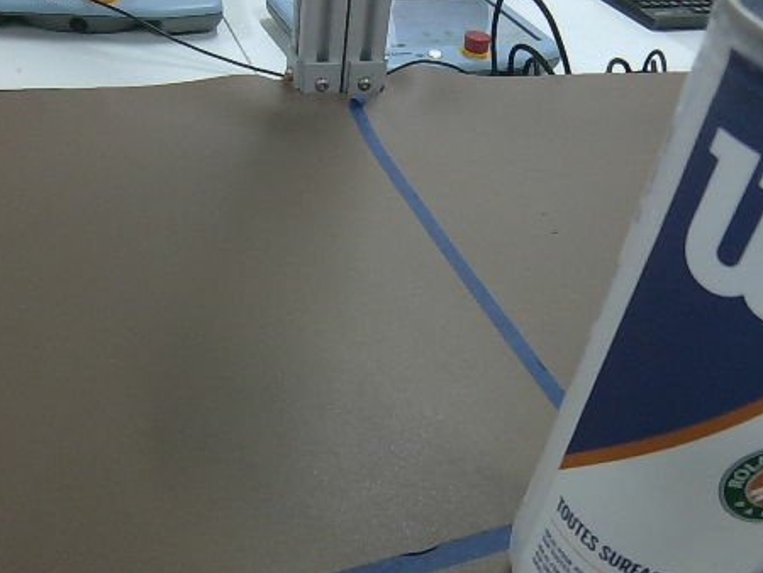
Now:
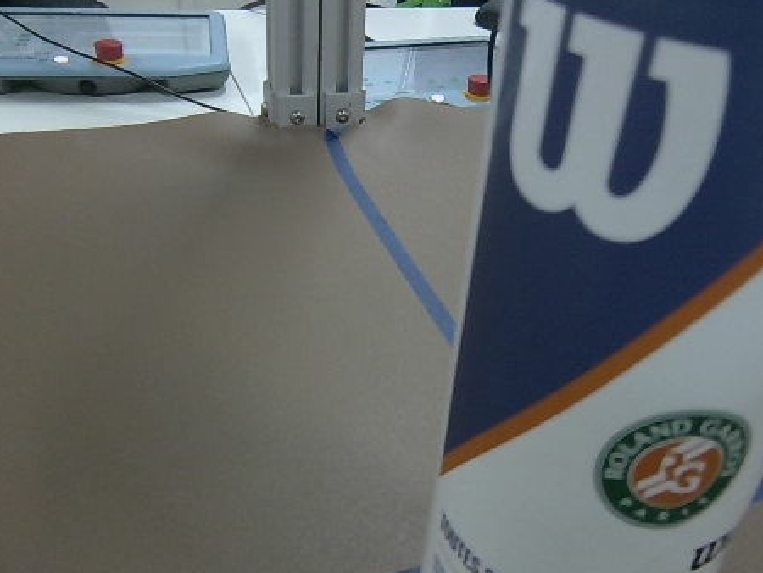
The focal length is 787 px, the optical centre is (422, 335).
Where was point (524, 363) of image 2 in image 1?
[671, 398]
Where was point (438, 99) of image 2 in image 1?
[436, 55]
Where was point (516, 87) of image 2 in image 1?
[701, 198]
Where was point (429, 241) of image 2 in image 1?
[461, 218]
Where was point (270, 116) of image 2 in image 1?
[295, 81]
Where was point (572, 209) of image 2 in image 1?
[742, 297]
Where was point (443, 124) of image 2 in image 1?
[463, 97]
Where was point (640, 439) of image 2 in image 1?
[762, 461]
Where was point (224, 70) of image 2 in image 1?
[218, 13]
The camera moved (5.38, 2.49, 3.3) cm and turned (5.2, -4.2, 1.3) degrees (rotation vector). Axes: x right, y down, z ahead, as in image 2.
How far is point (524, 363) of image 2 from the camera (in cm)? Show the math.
Match in image 1: (671, 398)
Lens distortion: small
With the camera's turn undone = (671, 398) rotated by (-5.2, 4.2, -1.3) degrees = (742, 467)
Disparity in x = 742 - 524 = 218 px
Pixels from centre = 742 - 422 = 320 px
Depth = (focal length × move right - pixels from centre × move ahead) / disparity = (787 × 5.38 - 320 × 3.3) / 218 = (4234.06 - 1056) / 218 = 3178.06 / 218 = 14.6 cm
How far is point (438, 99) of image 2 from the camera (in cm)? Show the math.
Match in image 1: (436, 55)
Lens distortion: small
With the camera's turn undone = (436, 55) rotated by (-5.2, 4.2, -1.3) degrees = (487, 131)
Disparity in x = 487 - 438 = 49 px
Pixels from centre = 487 - 422 = 65 px
Depth = (focal length × move right - pixels from centre × move ahead) / disparity = (787 × 5.38 - 65 × 3.3) / 49 = (4234.06 - 214.5) / 49 = 4019.56 / 49 = 82.0 cm
